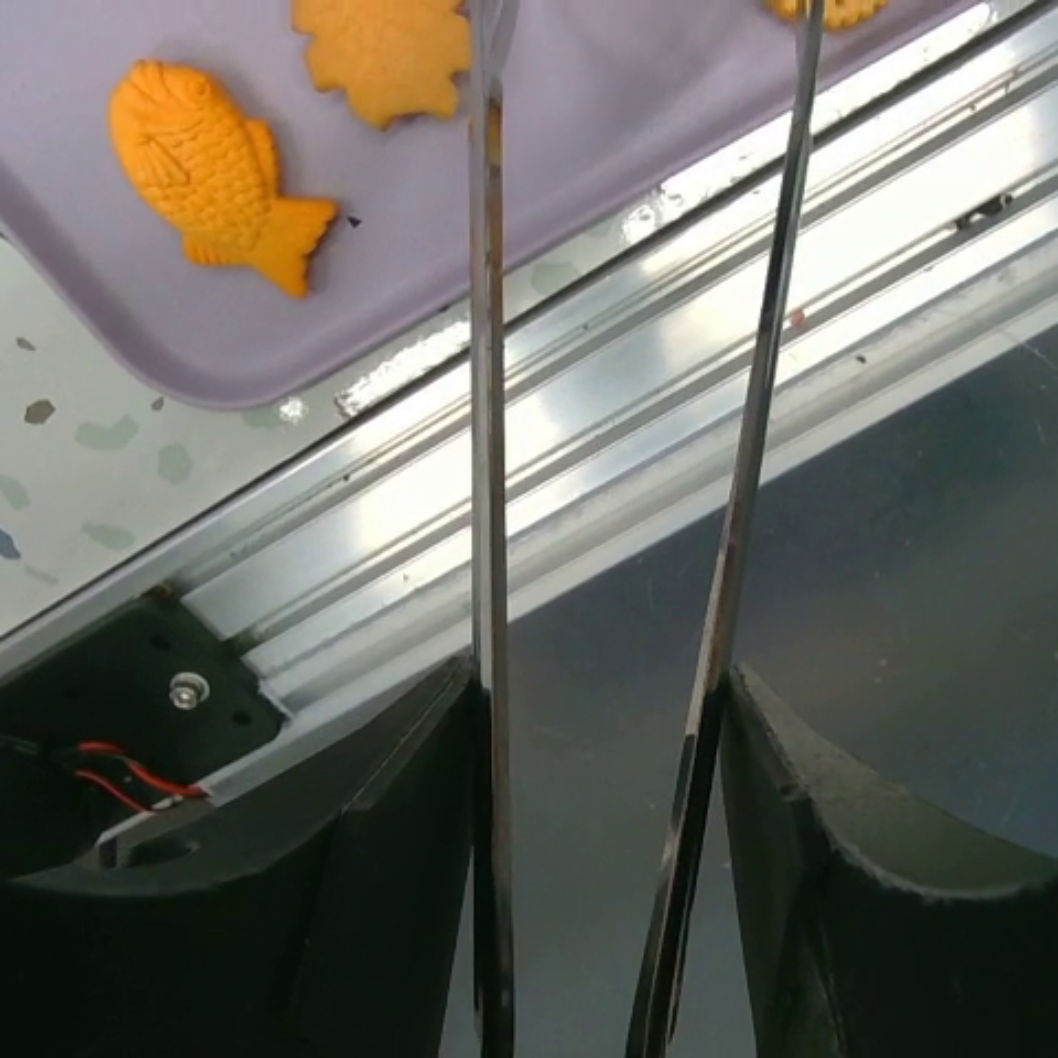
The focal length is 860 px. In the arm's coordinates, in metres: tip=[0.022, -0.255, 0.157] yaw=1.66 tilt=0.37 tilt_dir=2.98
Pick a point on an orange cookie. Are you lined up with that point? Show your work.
Orange cookie: at (395, 54)
Going straight down, the gripper lands at: (572, 400)
Error right in the picture ≈ -0.043 m
Error up in the picture ≈ 0.097 m
Picture right, in the arm's axes = (cos(yaw), sin(yaw)) = (cos(1.66), sin(1.66)) = (-0.089, 0.996)
Picture up, in the arm's axes = (-sin(yaw), cos(yaw)) = (-0.996, -0.089)
Move = error right × picture right + error up × picture up = -0.043 × (-0.089, 0.996) + 0.097 × (-0.996, -0.089) = (-0.093, -0.051) m
Goal = tip + move = (0.022, -0.255) + (-0.093, -0.051) = (-0.071, -0.306) m
Length of the move = √((-0.093)² + (-0.051)²) = 0.106 m
Lined up (within 0.02 m)? 0.106 ≥ 0.02, so no
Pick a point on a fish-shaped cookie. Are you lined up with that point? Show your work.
Fish-shaped cookie: at (199, 159)
Going straight down, the gripper lands at: (572, 400)
Error right in the picture ≈ -0.093 m
Error up in the picture ≈ 0.074 m
Picture right, in the arm's axes = (cos(yaw), sin(yaw)) = (cos(1.66), sin(1.66)) = (-0.089, 0.996)
Picture up, in the arm's axes = (-sin(yaw), cos(yaw)) = (-0.996, -0.089)
Move = error right × picture right + error up × picture up = -0.093 × (-0.089, 0.996) + 0.074 × (-0.996, -0.089) = (-0.065, -0.099) m
Goal = tip + move = (0.022, -0.255) + (-0.065, -0.099) = (-0.043, -0.354) m
Length of the move = √((-0.065)² + (-0.099)²) = 0.118 m
Lined up (within 0.02 m)? 0.118 ≥ 0.02, so no
